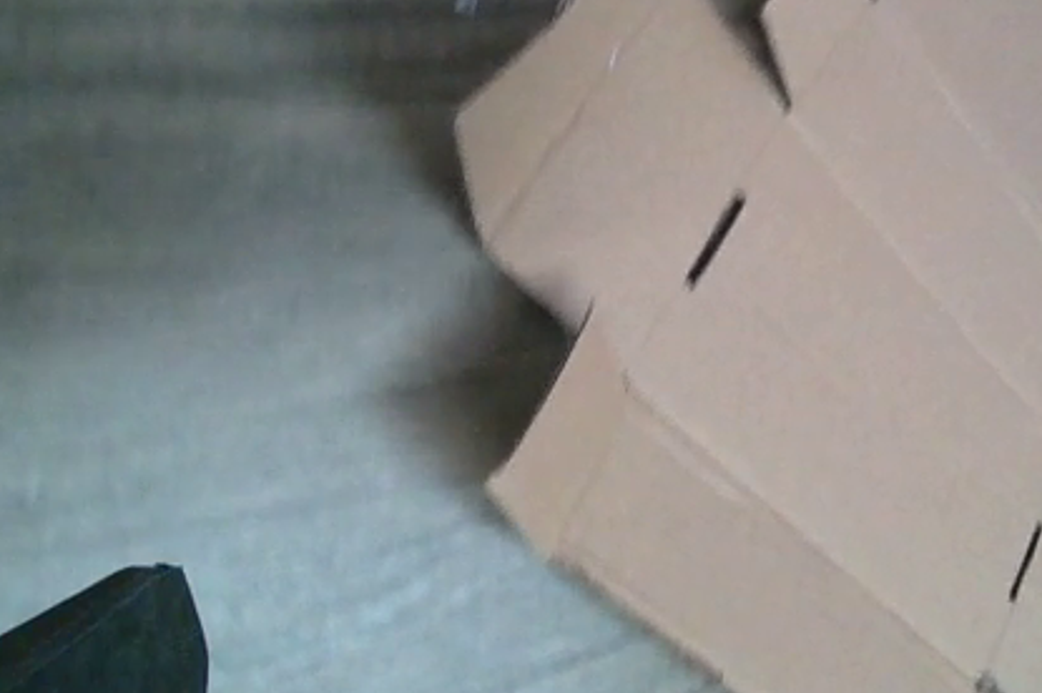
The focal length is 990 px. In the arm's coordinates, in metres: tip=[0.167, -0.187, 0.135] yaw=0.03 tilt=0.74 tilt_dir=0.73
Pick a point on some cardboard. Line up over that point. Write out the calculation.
Cardboard: pixel (854, 433)
Going straight down, the gripper lands at: (292, 440)
Offset right in the picture ≈ 0.164 m
Offset up in the picture ≈ -0.015 m
Picture right, in the arm's axes = (cos(yaw), sin(yaw)) = (cos(0.03), sin(0.03)) = (1.000, 0.030)
Picture up, in the arm's axes = (-sin(yaw), cos(yaw)) = (-0.030, 1.000)
Move = offset right × picture right + offset up × picture up = 0.164 × (1.000, 0.030) + (-0.015) × (-0.030, 1.000) = (0.164, -0.010) m
New position = tip + move = (0.167, -0.187) + (0.164, -0.010) = (0.331, -0.197) m
Length of the move = √(0.164² + (-0.010)²) = 0.164 m
Already lined up (within 0.02 m)? 0.164 ≥ 0.02, so no
